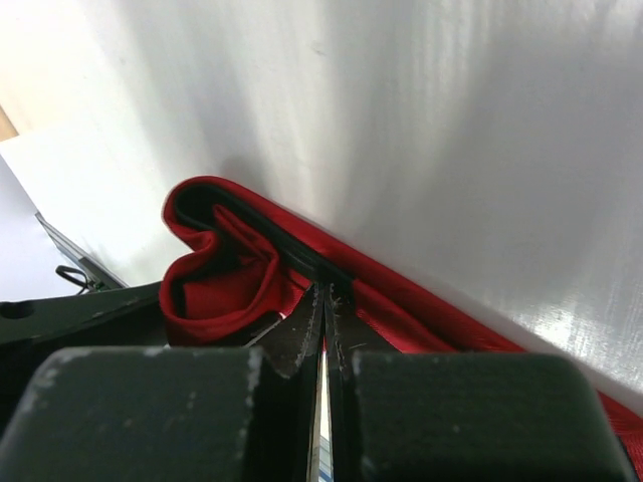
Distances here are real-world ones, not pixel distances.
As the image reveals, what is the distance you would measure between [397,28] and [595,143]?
0.051 meters

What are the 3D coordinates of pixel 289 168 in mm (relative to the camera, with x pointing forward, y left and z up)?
(146, 15, 28)

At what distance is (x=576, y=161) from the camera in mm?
81

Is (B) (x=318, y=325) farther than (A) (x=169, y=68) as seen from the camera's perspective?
No

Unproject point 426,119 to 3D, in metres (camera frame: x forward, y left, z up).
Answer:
(0.099, -0.025, 0.032)

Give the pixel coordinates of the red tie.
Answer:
(216, 291)

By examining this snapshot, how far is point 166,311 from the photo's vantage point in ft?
0.419

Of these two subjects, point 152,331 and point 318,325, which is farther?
point 152,331

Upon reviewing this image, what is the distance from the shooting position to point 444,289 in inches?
4.84

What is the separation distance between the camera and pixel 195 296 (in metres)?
0.137

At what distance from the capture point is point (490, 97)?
0.086 m

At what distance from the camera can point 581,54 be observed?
0.072 m

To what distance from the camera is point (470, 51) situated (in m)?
0.084

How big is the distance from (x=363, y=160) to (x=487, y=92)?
4.3cm

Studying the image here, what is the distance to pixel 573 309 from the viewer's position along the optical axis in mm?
98

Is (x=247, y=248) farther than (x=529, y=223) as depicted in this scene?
Yes

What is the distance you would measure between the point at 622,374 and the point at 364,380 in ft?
0.334

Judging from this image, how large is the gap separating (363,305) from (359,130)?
6.0 centimetres
